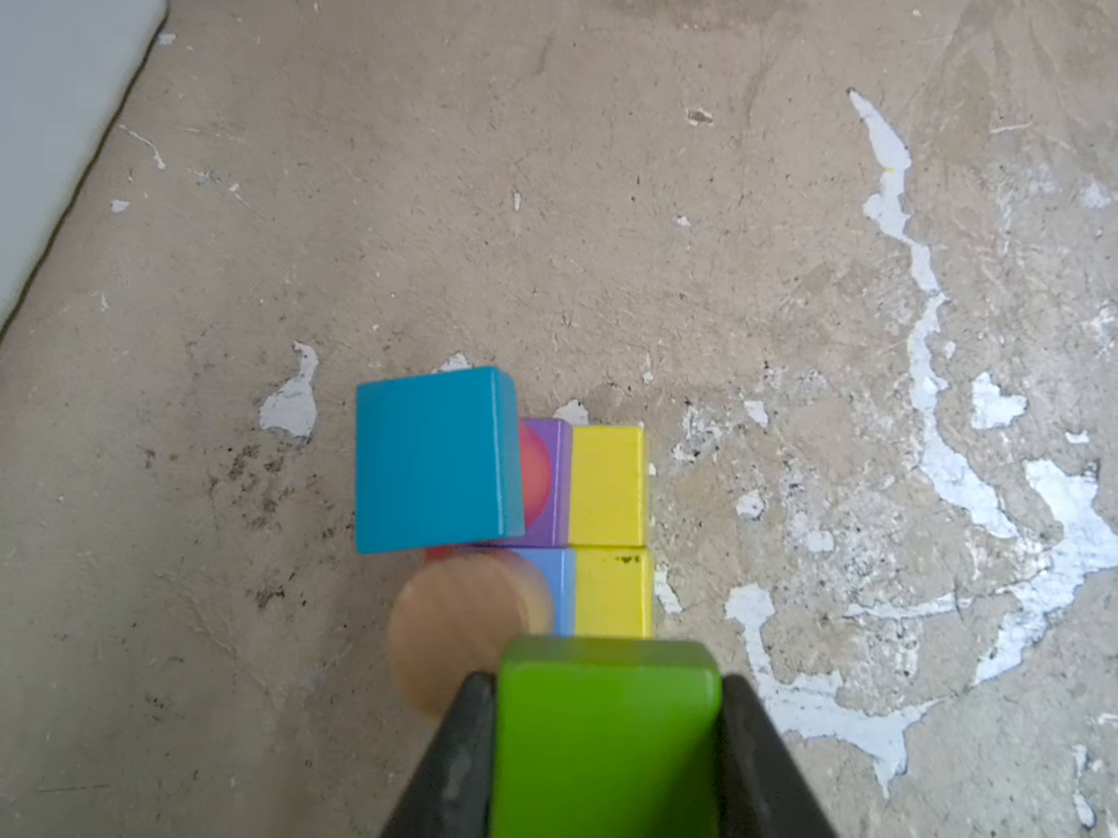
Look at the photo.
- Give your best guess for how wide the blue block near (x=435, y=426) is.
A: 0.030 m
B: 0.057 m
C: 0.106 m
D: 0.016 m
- A
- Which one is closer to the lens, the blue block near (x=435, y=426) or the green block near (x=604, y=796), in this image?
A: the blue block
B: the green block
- B
